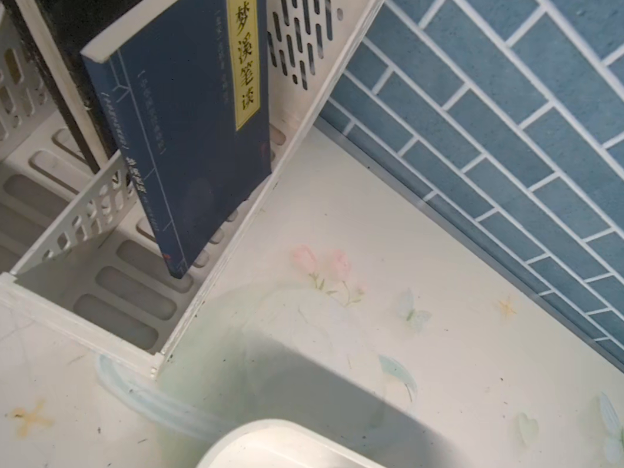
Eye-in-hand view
The spot at (274, 12) lies at roughly 33.5 cm from the camera.
Looking through the camera, the spot at (151, 420) is about 29.9 cm away.
Out of the spot at (390, 5) and the spot at (412, 169), the one further from the camera is the spot at (412, 169).
From the lens, the spot at (397, 401) is about 37.1 cm away.
Between the spot at (51, 342) and the spot at (447, 252), the one lying at greater depth is the spot at (447, 252).
As the crow flies, the spot at (51, 342) to the spot at (447, 252) is 37.5 cm.
